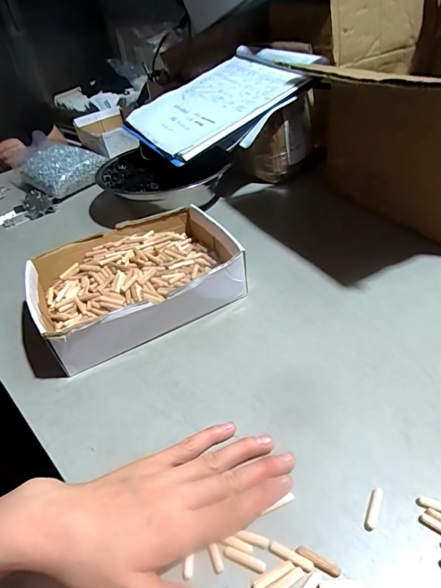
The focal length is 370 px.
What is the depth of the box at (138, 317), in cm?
47.8
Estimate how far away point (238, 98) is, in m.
0.631
